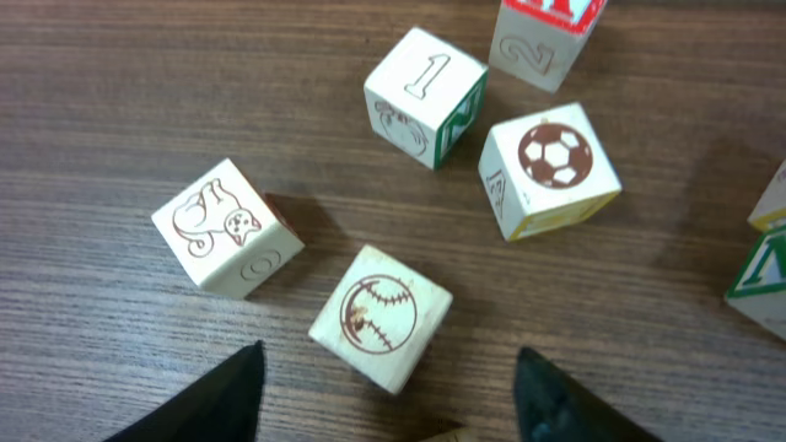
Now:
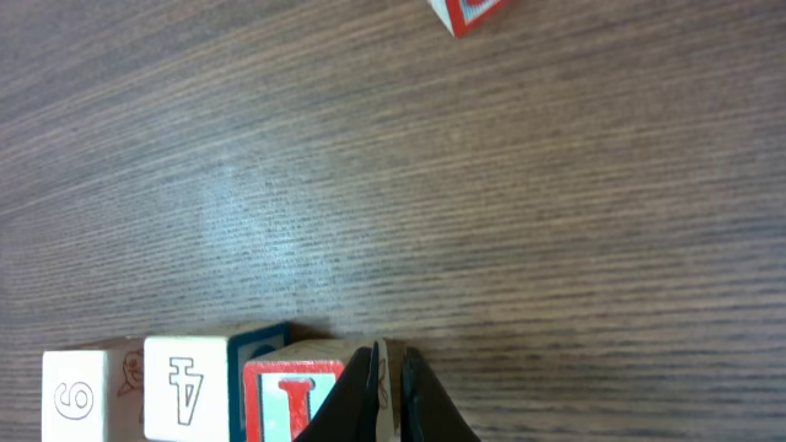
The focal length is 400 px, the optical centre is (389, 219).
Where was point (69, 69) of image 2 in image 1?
out of view
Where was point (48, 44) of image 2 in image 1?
out of view
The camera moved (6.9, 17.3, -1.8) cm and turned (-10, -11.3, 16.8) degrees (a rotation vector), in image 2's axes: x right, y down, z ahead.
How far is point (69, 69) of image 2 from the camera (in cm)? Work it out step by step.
In image 1: out of view, so can't triangulate
Depth by eye ≈ 18.7 cm
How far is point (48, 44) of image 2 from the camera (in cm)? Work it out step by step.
In image 1: out of view, so can't triangulate
Depth by eye ≈ 19.4 cm
